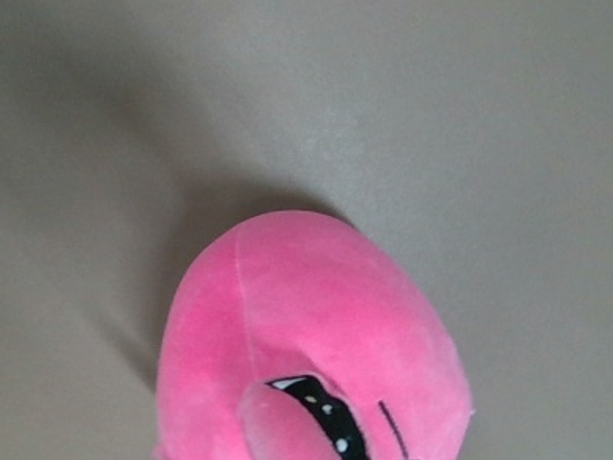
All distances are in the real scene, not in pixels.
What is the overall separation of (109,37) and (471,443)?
1.115 ft

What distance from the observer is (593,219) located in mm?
386

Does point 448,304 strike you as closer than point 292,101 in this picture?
No

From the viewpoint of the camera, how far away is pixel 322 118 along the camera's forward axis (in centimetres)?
35.3

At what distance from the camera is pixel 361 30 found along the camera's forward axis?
0.345 meters

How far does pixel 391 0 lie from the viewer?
344 millimetres

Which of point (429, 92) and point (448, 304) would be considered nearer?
point (429, 92)

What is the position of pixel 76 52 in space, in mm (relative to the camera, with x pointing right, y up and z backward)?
(-127, 98, -328)

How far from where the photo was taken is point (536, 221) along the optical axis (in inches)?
15.02

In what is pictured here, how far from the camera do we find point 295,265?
0.272 m

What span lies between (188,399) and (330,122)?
177mm

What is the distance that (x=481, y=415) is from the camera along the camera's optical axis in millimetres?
406

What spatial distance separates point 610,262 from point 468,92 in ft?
0.465

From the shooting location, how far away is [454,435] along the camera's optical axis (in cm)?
29.5

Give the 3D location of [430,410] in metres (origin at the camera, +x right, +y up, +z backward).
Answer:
(0.055, -0.080, -0.273)

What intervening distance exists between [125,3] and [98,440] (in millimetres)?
266

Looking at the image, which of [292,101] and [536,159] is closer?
[292,101]
